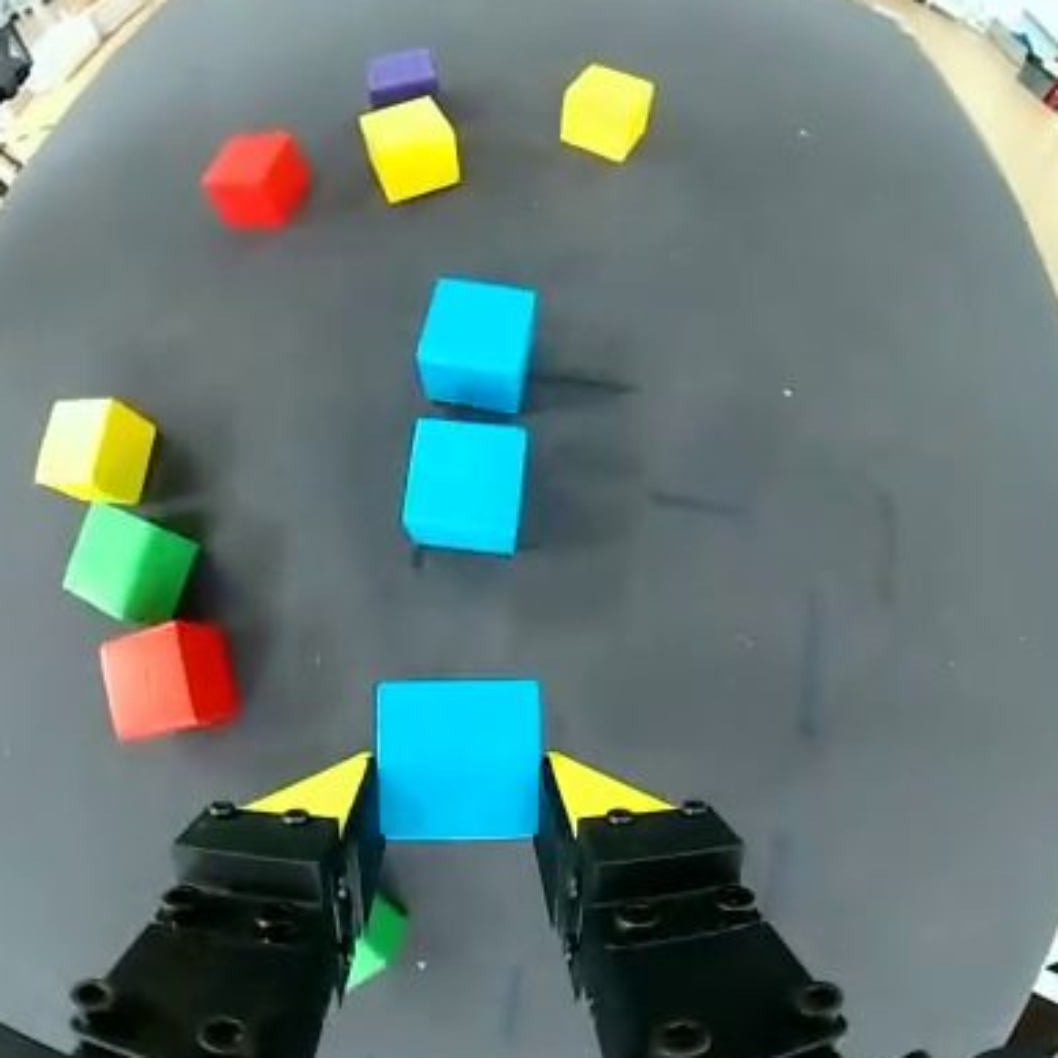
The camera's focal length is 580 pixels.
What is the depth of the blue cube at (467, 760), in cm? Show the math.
Actual size ≈ 3.1 cm
Edge pixels: (375, 760), (539, 760)
Size in the image = 539 − 375 = 164 px
Depth = focal length × actual size ÷ size in the image = 580 × 3.1 ÷ 164 = 11.0 cm
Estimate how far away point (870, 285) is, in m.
0.190
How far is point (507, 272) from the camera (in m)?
0.195
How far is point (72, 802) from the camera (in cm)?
16.6
